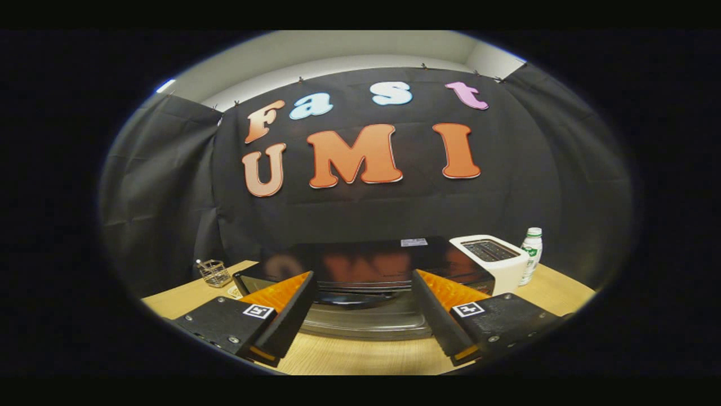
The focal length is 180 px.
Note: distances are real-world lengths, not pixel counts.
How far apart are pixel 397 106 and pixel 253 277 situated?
77.8cm

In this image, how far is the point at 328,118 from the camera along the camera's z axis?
0.664m

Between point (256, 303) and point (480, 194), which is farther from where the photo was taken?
point (480, 194)

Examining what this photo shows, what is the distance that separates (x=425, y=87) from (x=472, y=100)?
0.747 ft

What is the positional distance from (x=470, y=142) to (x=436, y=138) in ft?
0.490

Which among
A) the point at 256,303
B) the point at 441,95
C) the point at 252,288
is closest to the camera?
the point at 256,303

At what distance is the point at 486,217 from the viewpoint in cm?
61.8

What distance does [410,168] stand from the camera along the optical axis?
2.088 ft

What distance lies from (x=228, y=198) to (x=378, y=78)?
40.22 inches

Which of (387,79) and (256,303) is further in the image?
(387,79)

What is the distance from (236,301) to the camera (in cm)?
7.3

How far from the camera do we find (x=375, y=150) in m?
0.645

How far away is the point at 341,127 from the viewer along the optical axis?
26.00 inches

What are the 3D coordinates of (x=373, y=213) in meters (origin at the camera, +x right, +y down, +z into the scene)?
(0.027, 0.031, 0.674)

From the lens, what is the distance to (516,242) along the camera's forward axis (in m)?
0.608

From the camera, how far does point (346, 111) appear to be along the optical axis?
650 millimetres

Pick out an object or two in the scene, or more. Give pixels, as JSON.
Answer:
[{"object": "wooden table", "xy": [366, 355]}, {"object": "white slot toaster", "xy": [495, 260]}, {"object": "green cap", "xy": [534, 232]}, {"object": "black toaster oven", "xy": [366, 256]}, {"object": "small wire basket", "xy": [214, 273]}, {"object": "glass door", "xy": [366, 324]}]

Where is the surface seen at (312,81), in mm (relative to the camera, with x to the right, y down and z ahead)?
(-262, -711, 655)
